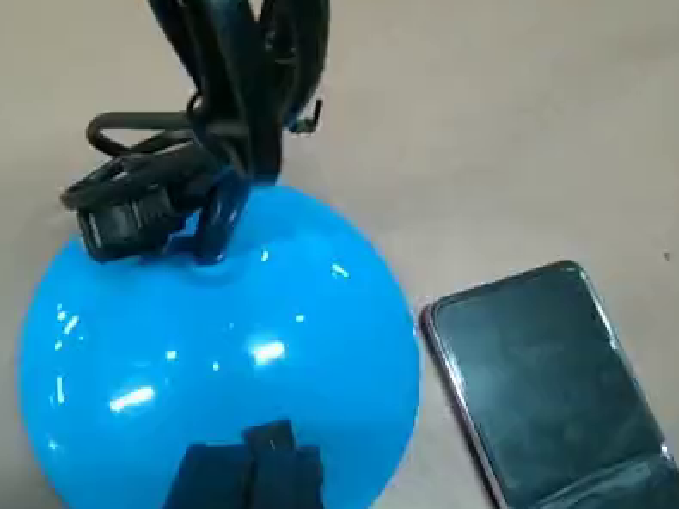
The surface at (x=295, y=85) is fifteen centimetres above the table.
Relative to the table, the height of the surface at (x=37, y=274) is zero centimetres.
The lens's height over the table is twenty-four centimetres.
